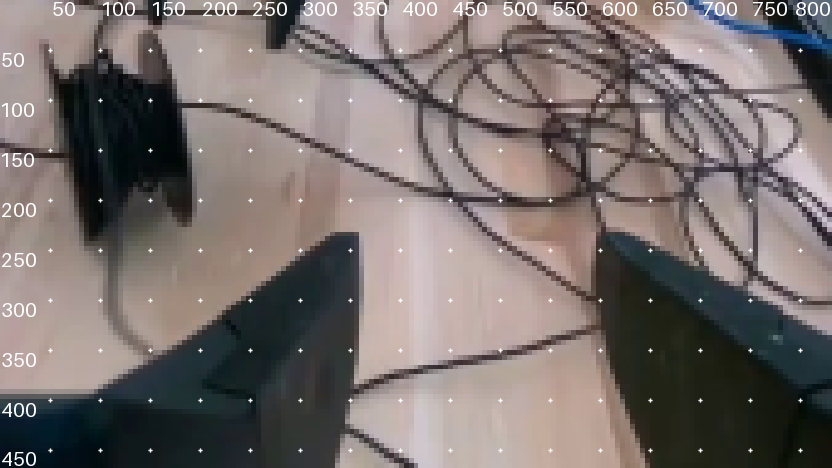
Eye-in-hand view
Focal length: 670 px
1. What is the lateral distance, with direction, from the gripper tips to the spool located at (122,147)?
Best guess: 0.104 m to the left.
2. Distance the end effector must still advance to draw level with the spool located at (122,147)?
Roughly 0.100 m ahead of the tips.
